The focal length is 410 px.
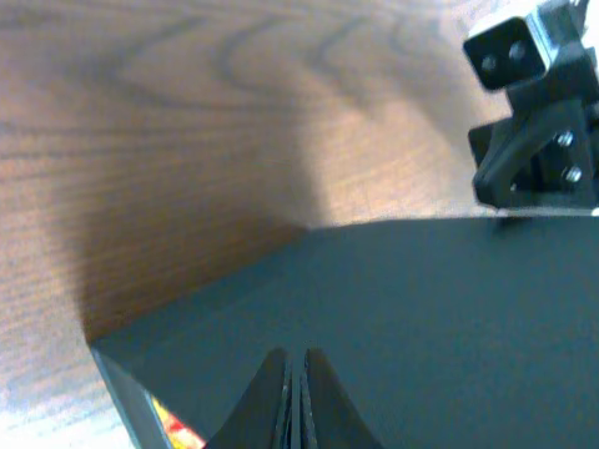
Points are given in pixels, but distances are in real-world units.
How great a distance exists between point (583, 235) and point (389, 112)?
30.2 centimetres

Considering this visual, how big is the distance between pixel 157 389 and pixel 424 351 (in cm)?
11.2

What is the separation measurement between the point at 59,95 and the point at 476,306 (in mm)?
263

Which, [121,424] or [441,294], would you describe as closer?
[441,294]

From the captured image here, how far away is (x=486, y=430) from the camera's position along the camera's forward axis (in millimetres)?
97

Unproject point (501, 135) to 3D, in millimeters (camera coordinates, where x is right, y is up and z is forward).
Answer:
(121, 53, 244)

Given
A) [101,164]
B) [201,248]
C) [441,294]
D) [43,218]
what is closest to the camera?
[441,294]

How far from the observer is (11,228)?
0.23 metres

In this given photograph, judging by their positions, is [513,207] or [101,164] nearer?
[513,207]

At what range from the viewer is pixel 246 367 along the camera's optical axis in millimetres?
164

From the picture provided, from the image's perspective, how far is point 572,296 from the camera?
0.14m

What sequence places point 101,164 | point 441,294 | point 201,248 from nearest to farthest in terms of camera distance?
1. point 441,294
2. point 101,164
3. point 201,248

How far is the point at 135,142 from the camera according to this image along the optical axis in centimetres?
27.8

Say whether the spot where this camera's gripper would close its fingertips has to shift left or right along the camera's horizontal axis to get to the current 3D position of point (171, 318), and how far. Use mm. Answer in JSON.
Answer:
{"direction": "left", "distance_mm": 78}

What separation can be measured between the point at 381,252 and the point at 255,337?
9.6 cm

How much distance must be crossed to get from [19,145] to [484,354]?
26.4 centimetres

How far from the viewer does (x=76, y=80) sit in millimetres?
258

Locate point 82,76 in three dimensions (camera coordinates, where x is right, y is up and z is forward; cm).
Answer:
(-14.1, 9.6, 26.0)

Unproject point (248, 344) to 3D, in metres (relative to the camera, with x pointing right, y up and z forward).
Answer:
(-0.023, -0.054, 0.182)

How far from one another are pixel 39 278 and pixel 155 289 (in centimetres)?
7.0

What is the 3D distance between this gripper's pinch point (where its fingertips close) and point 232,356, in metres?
0.09

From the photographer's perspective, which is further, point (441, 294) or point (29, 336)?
point (29, 336)

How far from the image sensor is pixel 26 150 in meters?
0.24

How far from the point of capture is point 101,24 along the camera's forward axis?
269 millimetres

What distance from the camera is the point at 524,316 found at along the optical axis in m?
0.14

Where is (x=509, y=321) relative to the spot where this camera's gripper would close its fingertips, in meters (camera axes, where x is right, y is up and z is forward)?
(0.074, 0.001, 0.043)

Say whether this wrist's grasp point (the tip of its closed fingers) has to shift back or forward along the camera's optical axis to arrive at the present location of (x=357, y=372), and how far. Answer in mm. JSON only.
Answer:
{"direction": "forward", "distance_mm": 40}
